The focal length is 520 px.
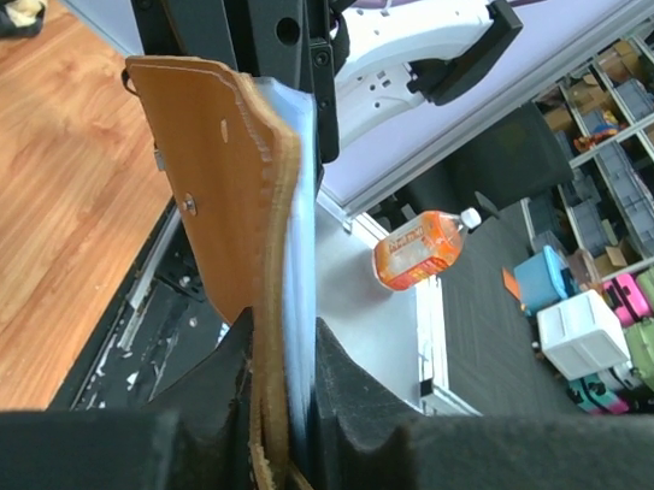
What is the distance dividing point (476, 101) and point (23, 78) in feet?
2.126

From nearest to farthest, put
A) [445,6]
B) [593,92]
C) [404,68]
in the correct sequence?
[445,6], [404,68], [593,92]

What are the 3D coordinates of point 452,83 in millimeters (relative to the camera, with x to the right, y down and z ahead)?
(116, -151, 497)

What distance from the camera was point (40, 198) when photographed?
53.7cm

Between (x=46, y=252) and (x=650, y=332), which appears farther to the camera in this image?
(x=650, y=332)

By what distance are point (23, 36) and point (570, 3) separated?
2.391 ft

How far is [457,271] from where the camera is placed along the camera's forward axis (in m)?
3.432

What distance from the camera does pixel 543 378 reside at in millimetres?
3585

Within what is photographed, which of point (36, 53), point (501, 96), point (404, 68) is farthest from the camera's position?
point (501, 96)

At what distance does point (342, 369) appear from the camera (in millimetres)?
97

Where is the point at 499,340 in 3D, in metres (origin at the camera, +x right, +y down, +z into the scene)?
(1.088, 0.607, 3.374)

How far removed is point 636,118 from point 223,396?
5.723 meters

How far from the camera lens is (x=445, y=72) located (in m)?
0.498

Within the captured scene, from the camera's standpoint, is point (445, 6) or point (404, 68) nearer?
point (445, 6)

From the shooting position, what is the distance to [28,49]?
2.050 ft

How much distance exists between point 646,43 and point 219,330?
6.132 meters

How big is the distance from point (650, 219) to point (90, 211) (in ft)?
15.195

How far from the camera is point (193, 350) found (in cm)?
58.2

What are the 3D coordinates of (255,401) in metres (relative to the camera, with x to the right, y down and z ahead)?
(-0.012, 0.027, 0.088)

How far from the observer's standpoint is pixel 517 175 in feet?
8.428

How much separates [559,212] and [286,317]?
545.3cm

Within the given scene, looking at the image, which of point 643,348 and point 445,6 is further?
point 643,348

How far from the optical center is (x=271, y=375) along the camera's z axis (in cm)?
9.4
